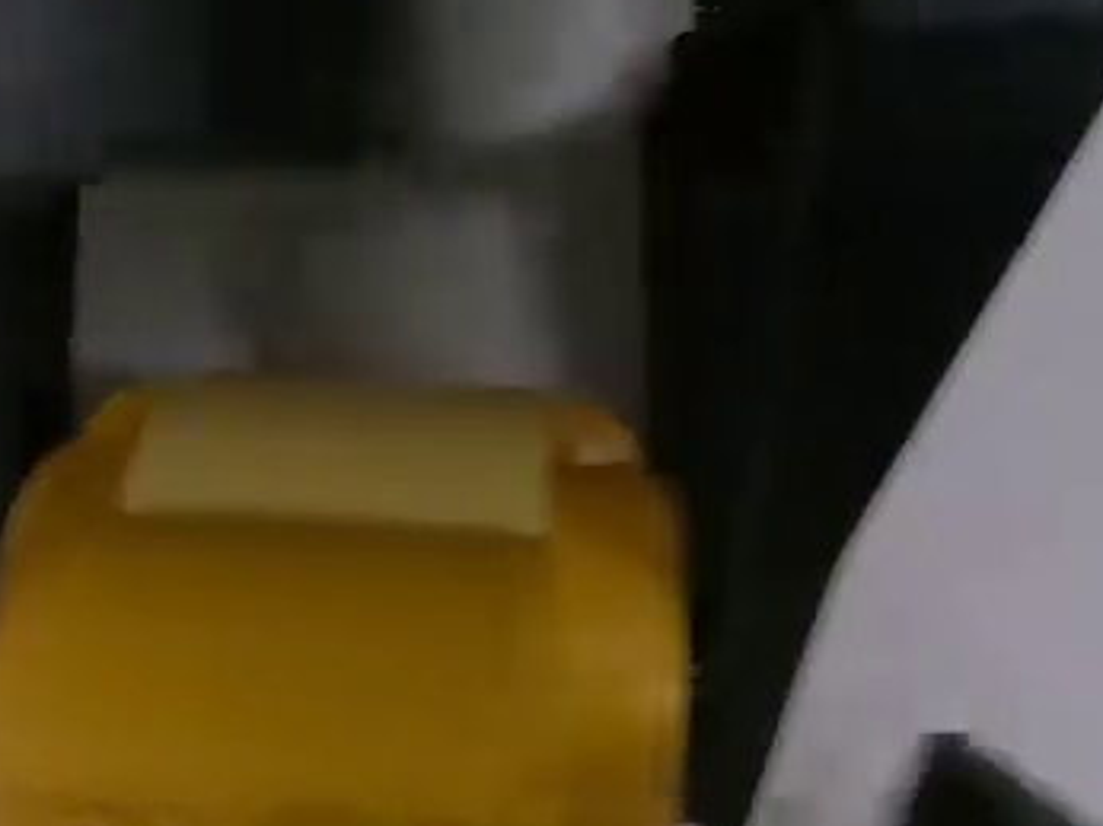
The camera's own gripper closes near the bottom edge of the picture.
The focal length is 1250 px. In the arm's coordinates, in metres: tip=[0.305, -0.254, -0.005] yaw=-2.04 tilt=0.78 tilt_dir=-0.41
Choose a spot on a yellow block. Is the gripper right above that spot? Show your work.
Yellow block: at (326, 722)
Going straight down, the gripper lands at: (492, 802)
Error right in the image ≈ -0.009 m
Error up in the image ≈ 0.005 m
Image right, in the arm's axes = (cos(yaw), sin(yaw)) = (cos(-2.04), sin(-2.04)) = (-0.452, -0.892)
Image up, in the arm's axes = (-sin(yaw), cos(yaw)) = (0.892, -0.452)
Move = error right × image right + error up × image up = -0.009 × (-0.452, -0.892) + 0.005 × (0.892, -0.452) = (0.009, 0.006) m
New position = tip + move = (0.305, -0.254) + (0.009, 0.006) = (0.314, -0.248) m
Length of the move = √(0.009² + 0.006²) = 0.011 m
Lined up (within 0.02 m)? 0.011 < 0.02, so yes
